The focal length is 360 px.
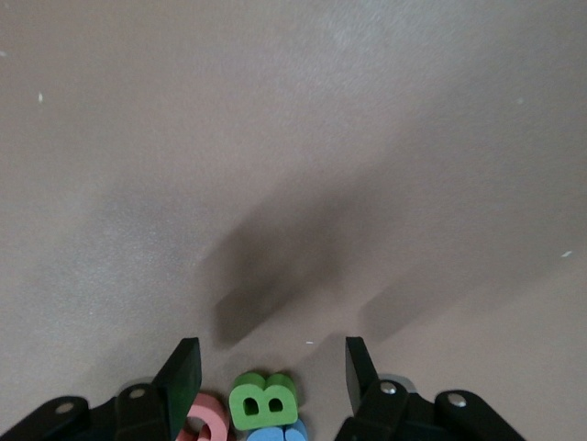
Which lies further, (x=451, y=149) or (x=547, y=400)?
(x=547, y=400)

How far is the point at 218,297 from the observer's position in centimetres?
16.3

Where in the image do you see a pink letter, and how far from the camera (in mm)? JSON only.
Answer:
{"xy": [206, 424], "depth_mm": 177}

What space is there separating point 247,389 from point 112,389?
0.225 ft

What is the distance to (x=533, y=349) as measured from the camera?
0.169 metres

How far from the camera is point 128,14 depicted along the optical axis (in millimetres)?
137

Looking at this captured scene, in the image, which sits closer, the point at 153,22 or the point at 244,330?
the point at 153,22

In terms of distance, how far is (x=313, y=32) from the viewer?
13.8cm

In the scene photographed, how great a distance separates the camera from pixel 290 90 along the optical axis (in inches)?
5.64

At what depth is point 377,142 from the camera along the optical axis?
0.484ft

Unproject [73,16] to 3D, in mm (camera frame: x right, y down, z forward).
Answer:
(-86, -80, 137)

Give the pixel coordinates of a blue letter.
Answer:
[275,435]

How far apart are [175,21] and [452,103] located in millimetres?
115

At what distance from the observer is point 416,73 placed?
14.2 cm

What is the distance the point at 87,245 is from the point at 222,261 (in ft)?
0.199

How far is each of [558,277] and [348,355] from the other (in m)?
0.104

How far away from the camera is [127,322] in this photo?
6.53 inches

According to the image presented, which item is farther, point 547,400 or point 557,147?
point 547,400

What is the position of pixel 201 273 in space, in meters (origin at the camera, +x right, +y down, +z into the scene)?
(-0.043, 0.023, 0.160)
